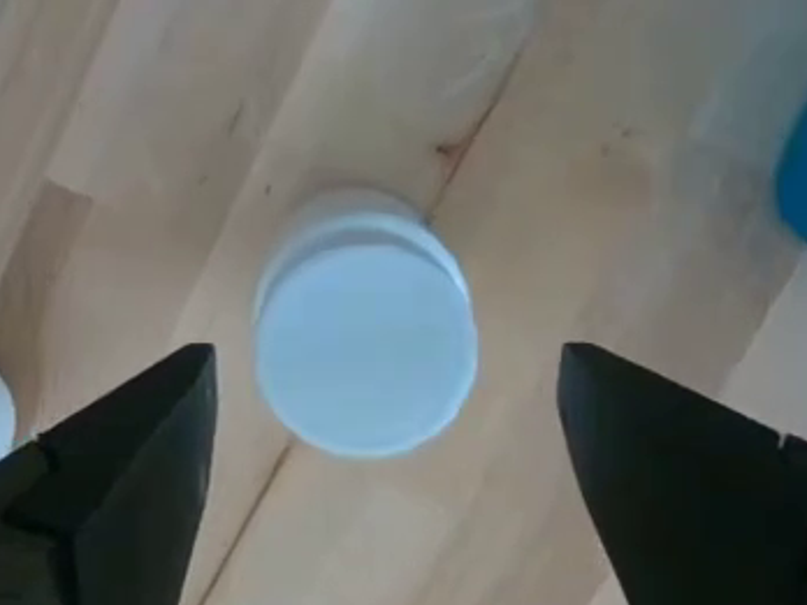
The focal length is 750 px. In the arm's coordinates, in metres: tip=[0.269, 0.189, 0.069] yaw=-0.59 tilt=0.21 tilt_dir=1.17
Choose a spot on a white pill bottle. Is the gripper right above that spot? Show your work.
White pill bottle: pixel (362, 353)
Spot straight below the gripper: (407, 375)
Error right in the image ≈ -0.006 m
Error up in the image ≈ 0.003 m
Image right, in the arm's axes = (cos(yaw), sin(yaw)) = (cos(-0.59), sin(-0.59)) = (0.831, -0.556)
Image up, in the arm's axes = (-sin(yaw), cos(yaw)) = (0.556, 0.831)
Move = error right · image right + error up · image up = -0.006 · (0.831, -0.556) + 0.003 · (0.556, 0.831) = (-0.003, 0.006) m
New position = tip + move = (0.269, 0.189) + (-0.003, 0.006) = (0.266, 0.195) m
Distance to move = √((-0.003)² + 0.006²) = 0.007 m
Lined up (within 0.02 m)? 0.007 < 0.02, so yes
